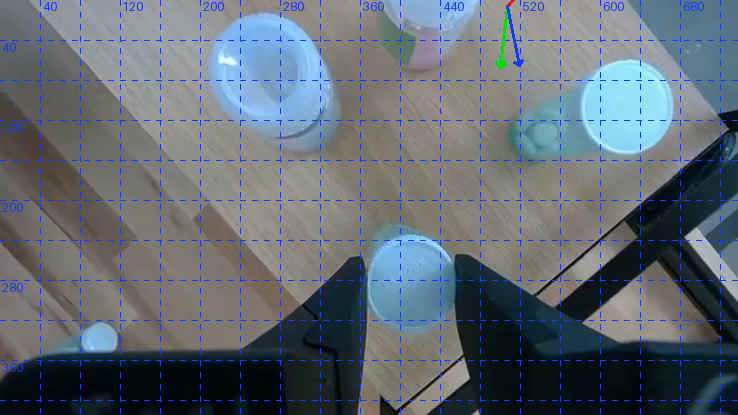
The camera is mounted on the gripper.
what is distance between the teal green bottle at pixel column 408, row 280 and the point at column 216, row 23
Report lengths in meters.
0.137 metres
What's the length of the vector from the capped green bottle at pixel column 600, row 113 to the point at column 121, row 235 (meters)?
0.345 metres
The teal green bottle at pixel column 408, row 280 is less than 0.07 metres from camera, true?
no
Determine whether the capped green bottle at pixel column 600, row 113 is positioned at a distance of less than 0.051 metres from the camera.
no
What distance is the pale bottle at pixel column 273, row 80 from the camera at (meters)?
0.095 metres
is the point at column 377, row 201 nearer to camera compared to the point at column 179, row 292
yes
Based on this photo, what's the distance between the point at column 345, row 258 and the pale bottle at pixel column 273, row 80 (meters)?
0.090 metres
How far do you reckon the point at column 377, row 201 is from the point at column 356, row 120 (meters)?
0.036 metres
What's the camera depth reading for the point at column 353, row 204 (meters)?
0.164 metres
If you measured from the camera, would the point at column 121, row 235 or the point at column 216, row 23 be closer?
the point at column 216, row 23
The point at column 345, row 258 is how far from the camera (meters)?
0.166 metres
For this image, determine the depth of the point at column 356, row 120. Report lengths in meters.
0.162 metres
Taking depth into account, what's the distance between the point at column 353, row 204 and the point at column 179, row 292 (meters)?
0.225 metres
